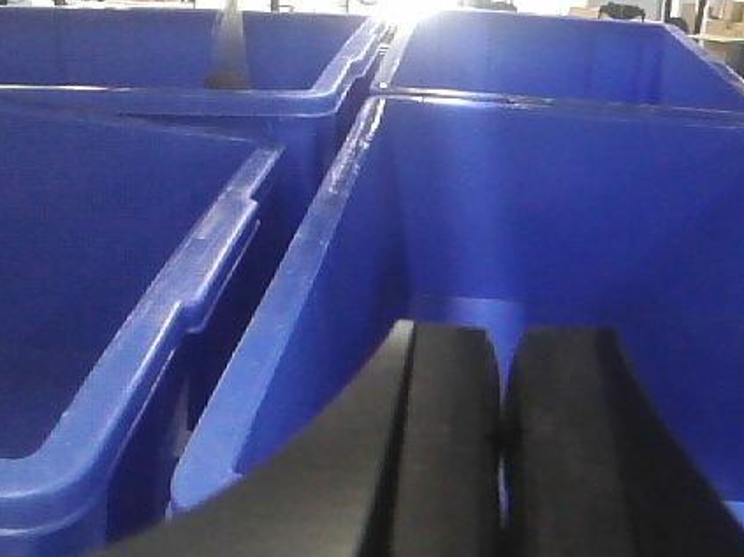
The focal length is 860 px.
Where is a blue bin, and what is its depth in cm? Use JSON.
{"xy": [470, 53], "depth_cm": 109.9}
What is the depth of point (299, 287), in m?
0.37
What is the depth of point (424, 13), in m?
1.05
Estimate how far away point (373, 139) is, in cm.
59.3
